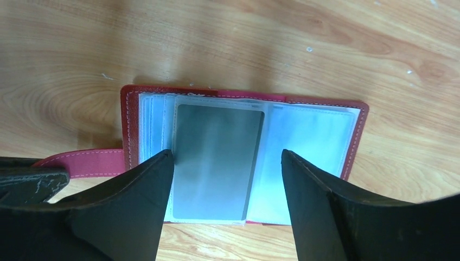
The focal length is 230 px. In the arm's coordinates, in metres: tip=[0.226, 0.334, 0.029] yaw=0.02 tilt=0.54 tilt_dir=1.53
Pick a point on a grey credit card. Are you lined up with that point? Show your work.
Grey credit card: pixel (217, 157)
Where the gripper would land: (218, 154)
Gap right in the image ≈ -0.001 m
Gap up in the image ≈ -0.002 m
Image right, in the arm's axes = (cos(yaw), sin(yaw)) = (cos(0.02), sin(0.02)) = (1.000, 0.020)
Image up, in the arm's axes = (-sin(yaw), cos(yaw)) = (-0.020, 1.000)
Move = gap right × image right + gap up × image up = -0.001 × (1.000, 0.020) + (-0.002) × (-0.020, 1.000) = (-0.001, -0.002) m
Target = tip + move = (0.226, 0.334) + (-0.001, -0.002) = (0.225, 0.332) m
Length of the move = √((-0.001)² + (-0.002)²) = 0.002 m
Lined up (within 0.02 m)? 0.002 < 0.02, so yes
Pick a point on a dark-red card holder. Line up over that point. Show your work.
Dark-red card holder: pixel (130, 117)
Where the gripper would land: (218, 154)
Gap right in the image ≈ -0.054 m
Gap up in the image ≈ 0.027 m
Image right, in the arm's axes = (cos(yaw), sin(yaw)) = (cos(0.02), sin(0.02)) = (1.000, 0.020)
Image up, in the arm's axes = (-sin(yaw), cos(yaw)) = (-0.020, 1.000)
Move = gap right × image right + gap up × image up = -0.054 × (1.000, 0.020) + 0.027 × (-0.020, 1.000) = (-0.055, 0.026) m
Target = tip + move = (0.226, 0.334) + (-0.055, 0.026) = (0.171, 0.360) m
Length of the move = √((-0.055)² + 0.026²) = 0.061 m
Lined up before the move (within 0.02 m)? 0.061 ≥ 0.02, so no
